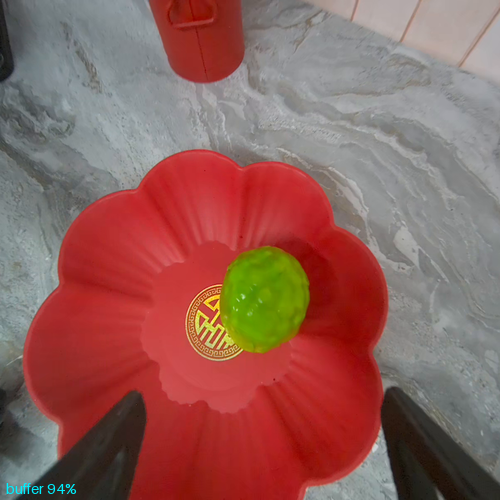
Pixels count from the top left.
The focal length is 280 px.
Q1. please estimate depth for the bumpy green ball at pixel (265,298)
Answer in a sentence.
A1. The distance from the camera to the bumpy green ball at pixel (265,298) is 179 millimetres.

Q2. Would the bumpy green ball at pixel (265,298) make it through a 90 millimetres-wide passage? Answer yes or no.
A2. yes

